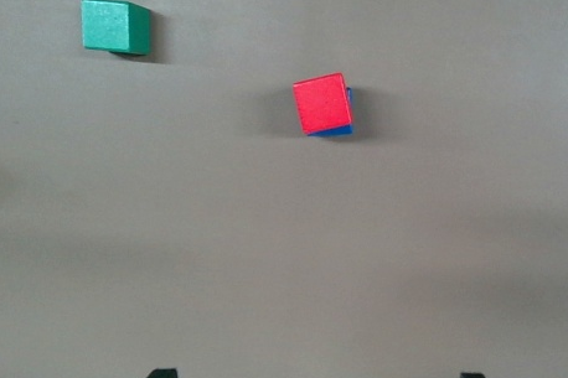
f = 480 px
Q: Report the depth value at the red block.
A: 460 millimeters
Q: need width of the red block
A: 49 millimeters
Q: What's the camera depth reading for the green cube at column 117, row 25?
A: 488 millimeters
